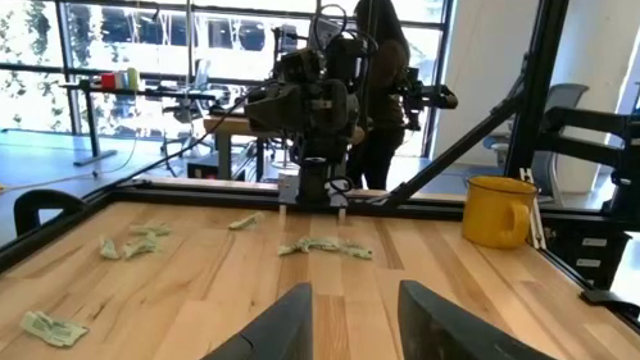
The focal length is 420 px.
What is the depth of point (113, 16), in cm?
390.9
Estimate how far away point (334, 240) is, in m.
0.65
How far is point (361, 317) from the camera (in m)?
0.45
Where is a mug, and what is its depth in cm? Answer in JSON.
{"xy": [500, 196], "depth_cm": 62.8}
